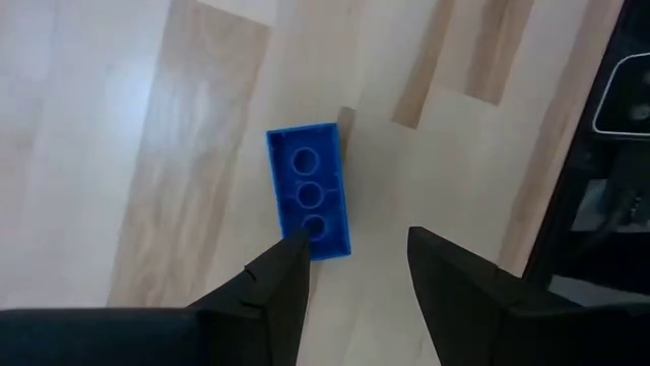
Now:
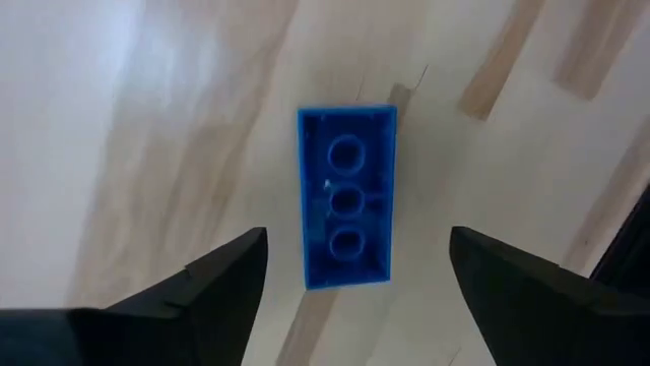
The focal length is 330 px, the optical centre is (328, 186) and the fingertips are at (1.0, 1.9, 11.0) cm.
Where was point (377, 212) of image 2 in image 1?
[334, 203]
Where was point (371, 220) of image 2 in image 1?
[331, 209]
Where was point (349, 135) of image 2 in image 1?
[305, 146]
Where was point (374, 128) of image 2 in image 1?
[323, 139]
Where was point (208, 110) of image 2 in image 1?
[205, 140]
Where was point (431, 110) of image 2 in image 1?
[372, 123]
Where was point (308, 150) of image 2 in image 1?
[276, 160]
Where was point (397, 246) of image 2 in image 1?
[356, 230]
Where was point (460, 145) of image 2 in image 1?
[399, 148]
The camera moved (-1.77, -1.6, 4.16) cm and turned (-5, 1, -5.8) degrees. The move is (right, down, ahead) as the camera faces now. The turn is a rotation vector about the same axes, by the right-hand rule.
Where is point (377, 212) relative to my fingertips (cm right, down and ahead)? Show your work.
Match in image 1: (334, 203)
Lens distortion: small
Without the rotation = (334, 203) rotated by (5, -1, 5.8) degrees = (328, 174)
Disparity in x = 328 − 377 = -49 px
Pixels from centre = 328 − 328 = 0 px
Depth = (focal length × move right − pixels from centre × move ahead) / disparity = (330 × (-1.77) − 0 × 4.16) / (-49) = (-584.1 − 0) / (-49) = -584.1 / (-49) = 11.9 cm
Right of the camera = (x − centre x) × depth / focal length = (377 − 328) × 11.9 / 330 = 1.8 cm
Down from the camera = (y − centre y) × depth / focal length = (212 − 186) × 11.9 / 330 = 0.9 cm
From the fingertips = (right, down, depth) − fingertips = (1.8, 0.9, 11.9) − (1.0, 1.9, 11.0) = (0.8, -1.0, 0.9) cm
Is that point where the fingertips would close? maybe
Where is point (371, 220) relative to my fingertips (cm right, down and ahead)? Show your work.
Match in image 1: (331, 209)
Lens distortion: small
Without the rotation = (331, 209) rotated by (5, -1, 5.8) degrees = (324, 180)
Disparity in x = 324 − 371 = -47 px
Pixels from centre = 324 − 328 = -4 px
Depth = (focal length × move right − pixels from centre × move ahead) / disparity = (330 × (-1.77) − (-4) × 4.16) / (-47) = (-584.1 − (-16.64)) / (-47) = -567.46 / (-47) = 12.1 cm
Right of the camera = (x − centre x) × depth / focal length = (371 − 328) × 12.1 / 330 = 1.6 cm
Down from the camera = (y − centre y) × depth / focal length = (220 − 186) × 12.1 / 330 = 1.2 cm
From the fingertips = (right, down, depth) − fingertips = (1.6, 1.2, 12.1) − (1.0, 1.9, 11.0) = (0.6, -0.7, 1.1) cm
Is that point where the fingertips would close? maybe
